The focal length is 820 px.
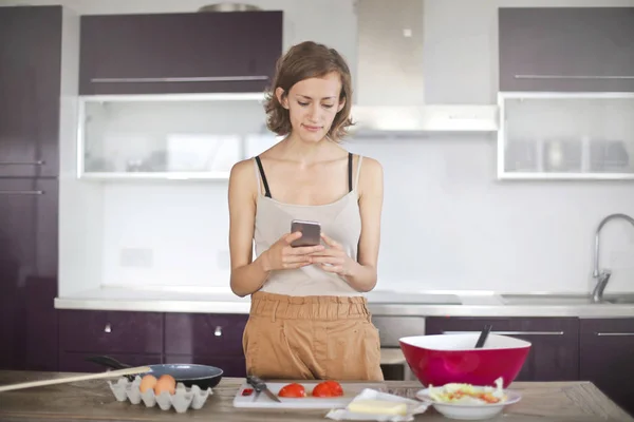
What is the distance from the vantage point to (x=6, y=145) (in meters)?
4.21

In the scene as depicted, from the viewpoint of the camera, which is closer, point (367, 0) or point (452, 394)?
point (452, 394)

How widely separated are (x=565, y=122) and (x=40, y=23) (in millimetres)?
2708

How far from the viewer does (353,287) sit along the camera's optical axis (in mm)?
2270

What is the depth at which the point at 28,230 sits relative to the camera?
4168mm

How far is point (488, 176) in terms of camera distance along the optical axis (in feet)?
14.8

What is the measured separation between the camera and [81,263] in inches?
175

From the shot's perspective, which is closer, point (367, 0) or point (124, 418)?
point (124, 418)

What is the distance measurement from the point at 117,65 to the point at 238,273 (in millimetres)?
2342

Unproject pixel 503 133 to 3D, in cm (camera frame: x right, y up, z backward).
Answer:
(93, 39, -410)

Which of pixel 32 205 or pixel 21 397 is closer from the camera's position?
pixel 21 397

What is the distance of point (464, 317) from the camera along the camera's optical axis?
3.86 m

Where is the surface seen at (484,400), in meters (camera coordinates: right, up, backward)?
(0.34, -0.39, -1.69)

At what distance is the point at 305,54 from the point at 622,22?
7.83 ft

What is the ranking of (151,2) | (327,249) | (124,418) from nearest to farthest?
(124,418)
(327,249)
(151,2)

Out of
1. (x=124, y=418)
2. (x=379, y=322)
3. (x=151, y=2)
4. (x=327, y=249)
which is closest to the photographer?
(x=124, y=418)

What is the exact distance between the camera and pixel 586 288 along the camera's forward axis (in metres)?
4.48

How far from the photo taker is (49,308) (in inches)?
163

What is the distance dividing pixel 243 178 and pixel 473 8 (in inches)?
103

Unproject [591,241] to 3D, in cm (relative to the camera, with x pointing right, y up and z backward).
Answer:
(149, -16, -448)

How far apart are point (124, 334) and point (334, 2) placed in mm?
2123

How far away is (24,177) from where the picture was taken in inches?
165

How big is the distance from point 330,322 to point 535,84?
2342 mm
